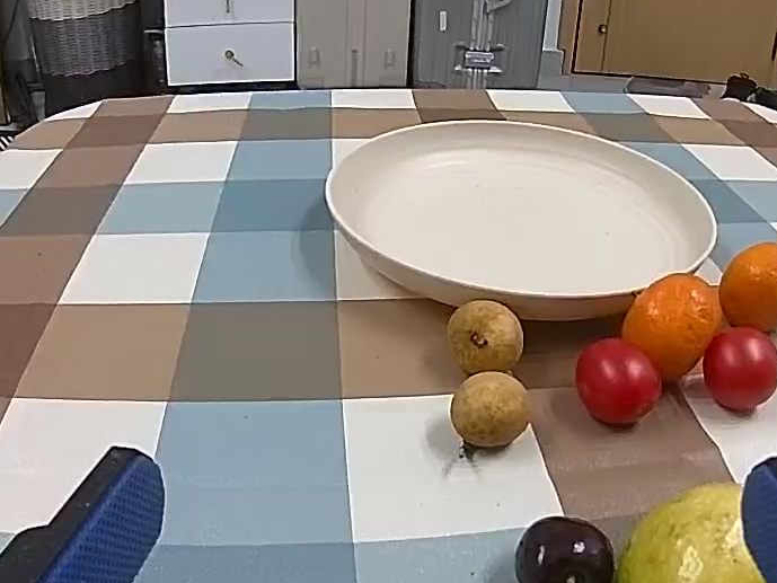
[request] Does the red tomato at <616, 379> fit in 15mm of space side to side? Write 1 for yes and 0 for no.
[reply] 0
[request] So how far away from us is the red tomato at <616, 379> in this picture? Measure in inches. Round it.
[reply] 10
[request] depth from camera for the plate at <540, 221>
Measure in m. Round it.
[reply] 0.43
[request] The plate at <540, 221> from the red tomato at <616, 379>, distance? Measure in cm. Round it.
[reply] 18
